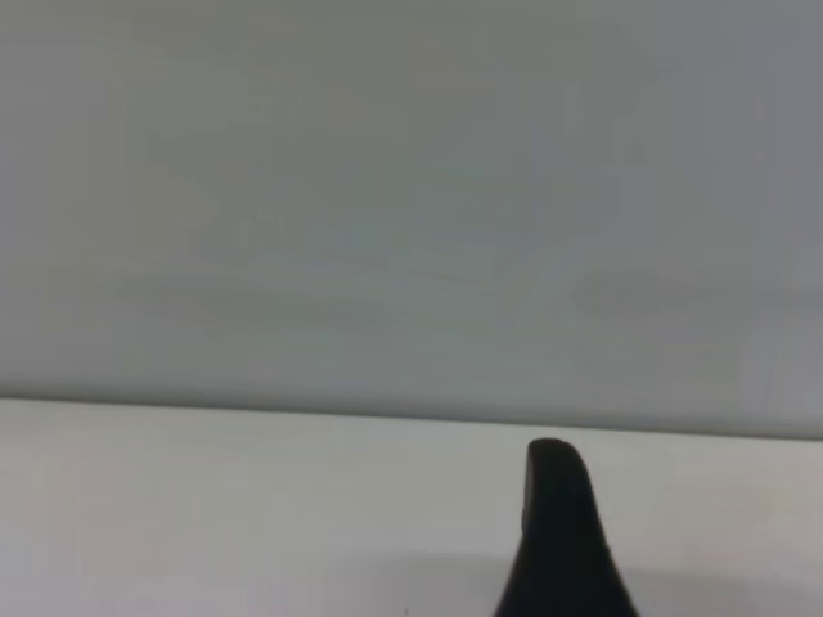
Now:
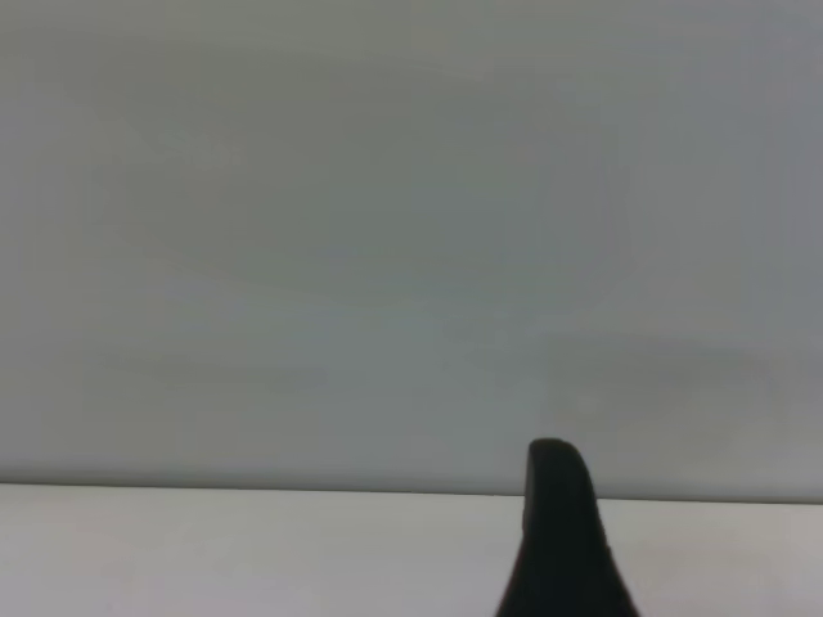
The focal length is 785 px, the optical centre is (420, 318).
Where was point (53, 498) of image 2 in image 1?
[94, 411]
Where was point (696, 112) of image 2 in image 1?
out of view
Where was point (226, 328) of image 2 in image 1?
[275, 233]
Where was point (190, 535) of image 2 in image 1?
[238, 454]
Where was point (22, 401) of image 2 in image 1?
[60, 309]
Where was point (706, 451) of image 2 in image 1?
[797, 381]
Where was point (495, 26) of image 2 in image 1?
out of view
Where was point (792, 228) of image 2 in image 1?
out of view
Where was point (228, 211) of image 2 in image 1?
[276, 98]
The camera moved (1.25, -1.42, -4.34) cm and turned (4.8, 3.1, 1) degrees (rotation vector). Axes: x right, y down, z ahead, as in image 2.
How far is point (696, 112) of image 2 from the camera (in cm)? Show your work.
In image 1: out of view, so can't triangulate
Estimated depth ≈ 41.0 cm
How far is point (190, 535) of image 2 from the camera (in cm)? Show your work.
In image 1: (238, 454)
Lens distortion: small
Without the rotation = (238, 454) rotated by (-4.8, -3.1, -1) degrees = (192, 529)
Parallax in y = 529 - 535 = -6 px, too small to triangulate
Estimated depth ≈ 48.2 cm
